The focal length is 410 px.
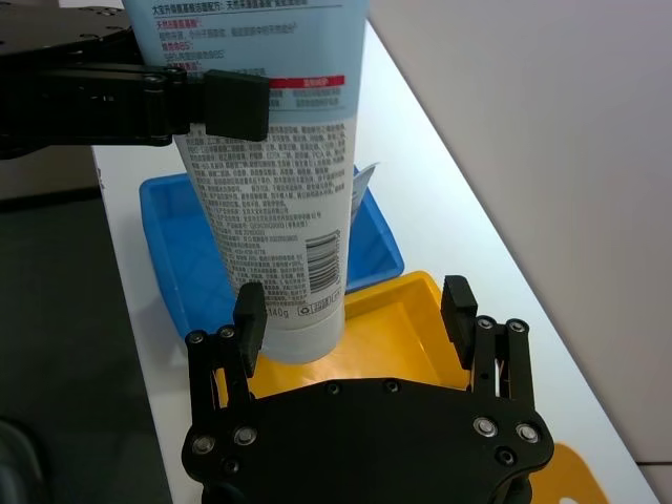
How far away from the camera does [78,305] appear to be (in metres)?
1.029

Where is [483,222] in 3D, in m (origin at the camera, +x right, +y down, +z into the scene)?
(0.217, -0.043, 0.613)

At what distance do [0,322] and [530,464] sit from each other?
1.230 m

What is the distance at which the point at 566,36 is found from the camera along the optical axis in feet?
1.503

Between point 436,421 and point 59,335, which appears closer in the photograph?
point 436,421

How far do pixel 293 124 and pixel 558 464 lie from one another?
1.406 feet

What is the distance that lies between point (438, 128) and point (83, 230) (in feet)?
3.163

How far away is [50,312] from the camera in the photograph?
3.310 ft

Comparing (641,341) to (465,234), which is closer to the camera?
(641,341)

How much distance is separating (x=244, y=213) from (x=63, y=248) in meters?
1.146

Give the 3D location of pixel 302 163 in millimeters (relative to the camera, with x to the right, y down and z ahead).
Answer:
(-12, -31, 146)

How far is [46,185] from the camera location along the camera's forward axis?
107.9 cm

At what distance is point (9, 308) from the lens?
0.994 meters

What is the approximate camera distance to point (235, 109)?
0.411ft

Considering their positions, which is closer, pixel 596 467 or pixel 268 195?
pixel 268 195

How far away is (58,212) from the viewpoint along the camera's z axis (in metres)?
1.112

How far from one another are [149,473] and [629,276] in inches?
38.97

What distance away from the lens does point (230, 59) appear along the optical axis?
12.3 centimetres

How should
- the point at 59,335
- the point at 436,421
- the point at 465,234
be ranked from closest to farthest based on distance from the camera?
the point at 436,421 → the point at 465,234 → the point at 59,335

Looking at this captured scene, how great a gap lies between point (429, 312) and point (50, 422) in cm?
93.0

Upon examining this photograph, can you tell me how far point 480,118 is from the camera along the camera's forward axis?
1.981ft

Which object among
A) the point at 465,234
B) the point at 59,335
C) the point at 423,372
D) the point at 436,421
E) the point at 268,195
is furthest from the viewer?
the point at 59,335

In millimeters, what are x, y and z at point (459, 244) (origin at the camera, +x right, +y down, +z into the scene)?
(172, -10, 583)
